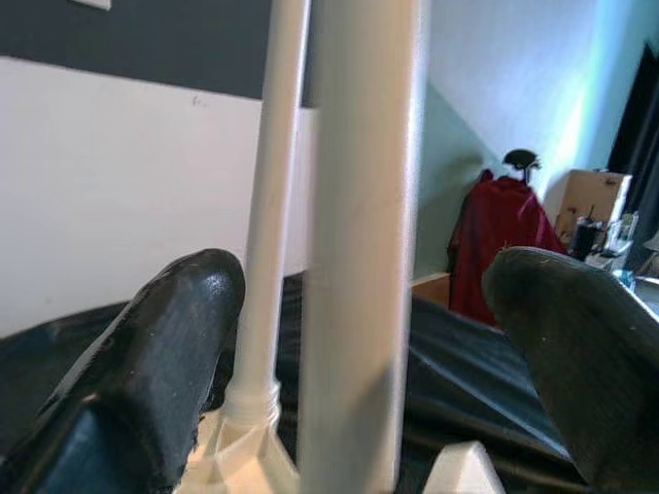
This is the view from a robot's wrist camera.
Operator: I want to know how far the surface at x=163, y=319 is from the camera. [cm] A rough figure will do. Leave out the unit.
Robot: 7
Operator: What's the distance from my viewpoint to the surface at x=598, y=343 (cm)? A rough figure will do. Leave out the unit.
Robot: 7
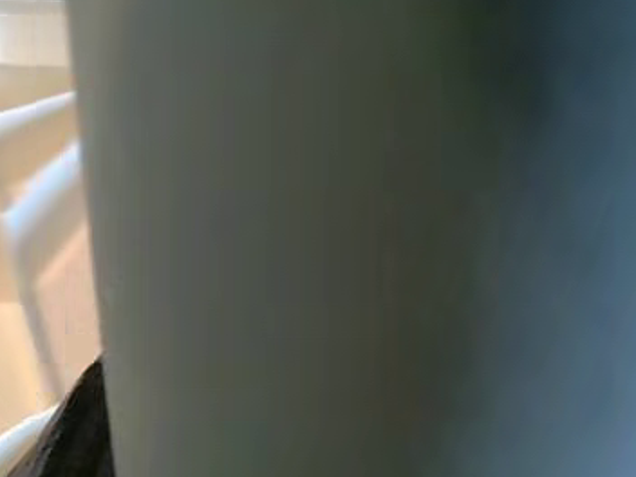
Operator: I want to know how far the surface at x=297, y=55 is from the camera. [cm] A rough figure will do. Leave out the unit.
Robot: 4
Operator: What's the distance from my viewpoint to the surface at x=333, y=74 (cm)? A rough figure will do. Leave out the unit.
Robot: 4
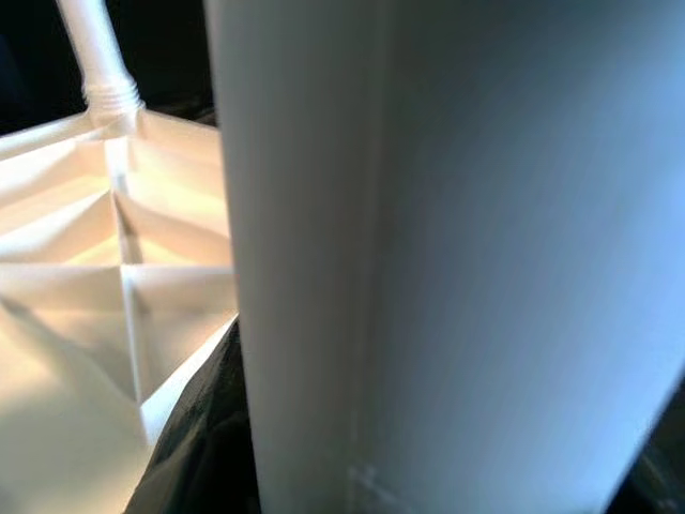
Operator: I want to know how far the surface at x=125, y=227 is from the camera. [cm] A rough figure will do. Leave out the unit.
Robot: 28
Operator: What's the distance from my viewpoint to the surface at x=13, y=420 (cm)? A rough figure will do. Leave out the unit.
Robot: 18
